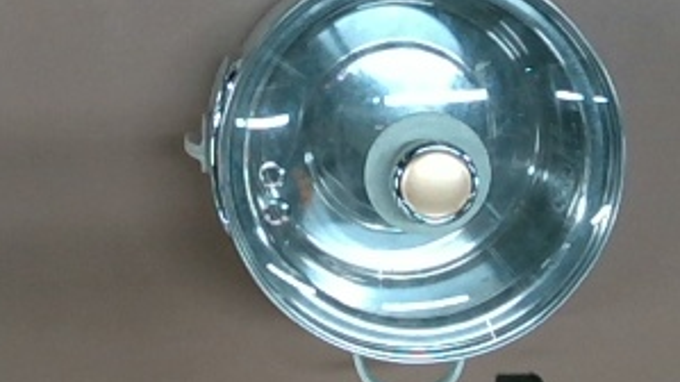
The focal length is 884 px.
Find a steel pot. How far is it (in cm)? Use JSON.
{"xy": [417, 182], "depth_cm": 46.7}
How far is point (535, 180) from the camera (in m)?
0.584
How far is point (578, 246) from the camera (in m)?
0.538
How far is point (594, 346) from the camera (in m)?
0.664
